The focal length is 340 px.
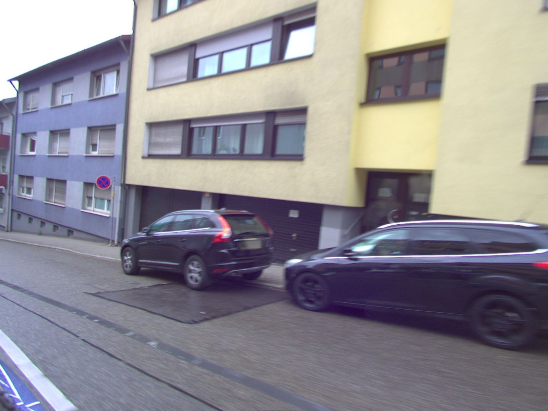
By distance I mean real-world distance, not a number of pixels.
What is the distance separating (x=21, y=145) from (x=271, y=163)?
22500 millimetres

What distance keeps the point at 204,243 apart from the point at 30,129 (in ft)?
73.6

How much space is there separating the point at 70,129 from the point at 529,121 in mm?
20816

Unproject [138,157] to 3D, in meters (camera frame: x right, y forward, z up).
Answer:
(-5.70, 14.46, 1.99)

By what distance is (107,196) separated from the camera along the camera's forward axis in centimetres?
1651

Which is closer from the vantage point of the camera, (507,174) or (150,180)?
(507,174)

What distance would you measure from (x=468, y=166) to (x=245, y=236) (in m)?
4.71

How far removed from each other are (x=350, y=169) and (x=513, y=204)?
3.48 meters

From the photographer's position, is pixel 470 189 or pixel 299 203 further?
pixel 299 203

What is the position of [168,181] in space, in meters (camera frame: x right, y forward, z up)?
(-4.04, 13.09, 0.91)

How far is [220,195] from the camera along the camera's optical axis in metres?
12.1

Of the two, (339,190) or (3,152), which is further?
(3,152)

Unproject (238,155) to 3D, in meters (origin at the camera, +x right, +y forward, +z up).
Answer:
(-1.15, 11.14, 1.58)

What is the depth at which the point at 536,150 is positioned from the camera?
6.38m

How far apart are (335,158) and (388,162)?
1.28 m

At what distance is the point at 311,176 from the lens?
9154mm

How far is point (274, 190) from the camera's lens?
9.88 m

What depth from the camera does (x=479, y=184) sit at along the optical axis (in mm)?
6734

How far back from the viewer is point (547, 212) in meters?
6.09

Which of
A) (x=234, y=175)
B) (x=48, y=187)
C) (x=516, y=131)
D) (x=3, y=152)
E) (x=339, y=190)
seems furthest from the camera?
(x=3, y=152)

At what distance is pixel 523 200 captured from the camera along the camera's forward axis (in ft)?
20.7

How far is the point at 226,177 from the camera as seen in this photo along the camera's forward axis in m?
11.1

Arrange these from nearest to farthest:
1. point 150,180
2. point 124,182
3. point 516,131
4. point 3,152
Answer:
point 516,131, point 150,180, point 124,182, point 3,152
